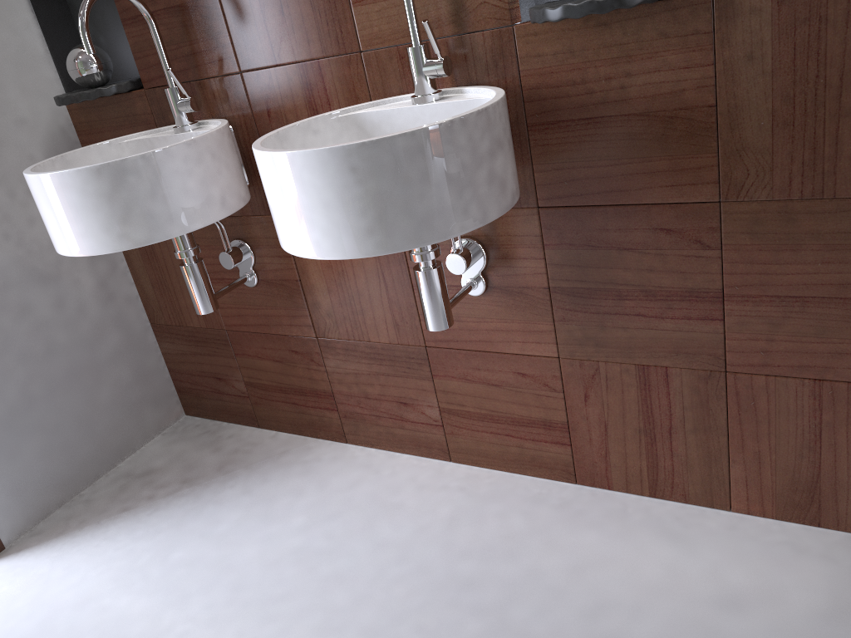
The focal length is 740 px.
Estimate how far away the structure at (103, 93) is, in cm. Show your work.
Opposite edges: (54, 101), (141, 82)
Real size ≈ 21.8 cm
Apparent size = √((141 - 54)² + (101 - 82)²) = 89 px
Distance from the camera = focal length · real size / apparent size = 740 · 21.8 / 89 = 181.3 cm
